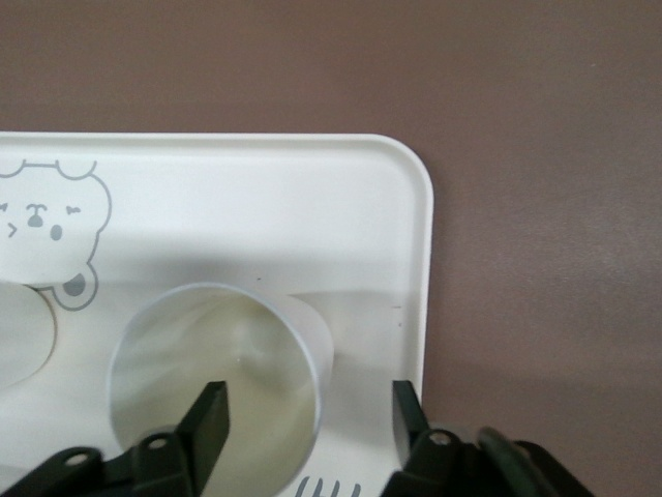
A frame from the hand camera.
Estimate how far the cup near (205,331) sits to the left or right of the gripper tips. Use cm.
Something like 5.2 centimeters left.
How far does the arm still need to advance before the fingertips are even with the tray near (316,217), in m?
Roughly 0.056 meters ahead of the tips.
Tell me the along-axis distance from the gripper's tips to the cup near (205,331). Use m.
0.037 meters from the fingertips.
